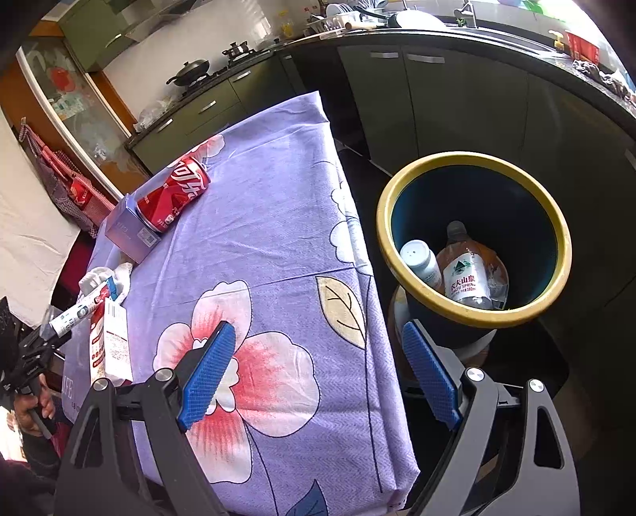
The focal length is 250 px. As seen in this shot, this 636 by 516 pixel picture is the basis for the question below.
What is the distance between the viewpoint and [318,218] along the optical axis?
0.699 feet

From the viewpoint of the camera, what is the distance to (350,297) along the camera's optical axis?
163mm

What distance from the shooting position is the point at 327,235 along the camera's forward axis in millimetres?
200

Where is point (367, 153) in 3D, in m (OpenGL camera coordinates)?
(0.280, 0.595, -1.222)

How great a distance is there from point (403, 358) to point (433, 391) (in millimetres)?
424

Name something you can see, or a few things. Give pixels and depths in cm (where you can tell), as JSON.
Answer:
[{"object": "red cola can", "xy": [175, 195], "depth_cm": 28.7}, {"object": "water bottle", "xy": [467, 270]}, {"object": "yellow-rimmed bin", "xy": [475, 314], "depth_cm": 16.3}, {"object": "small white bottle", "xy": [421, 262], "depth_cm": 27.4}]

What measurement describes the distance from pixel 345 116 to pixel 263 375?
4.323 ft

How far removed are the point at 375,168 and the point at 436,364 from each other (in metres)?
1.34

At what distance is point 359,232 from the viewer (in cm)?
19.1

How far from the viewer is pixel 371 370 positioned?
133 mm

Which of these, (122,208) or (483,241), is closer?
(122,208)

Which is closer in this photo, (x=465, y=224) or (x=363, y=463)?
(x=363, y=463)

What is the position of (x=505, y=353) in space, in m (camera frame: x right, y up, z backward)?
(0.630, -0.303, -0.589)

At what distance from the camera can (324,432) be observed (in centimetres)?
12.1

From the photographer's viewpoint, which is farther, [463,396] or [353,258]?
[353,258]

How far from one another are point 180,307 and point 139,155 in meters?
1.83

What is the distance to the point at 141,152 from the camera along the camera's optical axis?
4.397ft

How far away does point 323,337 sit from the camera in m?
0.15
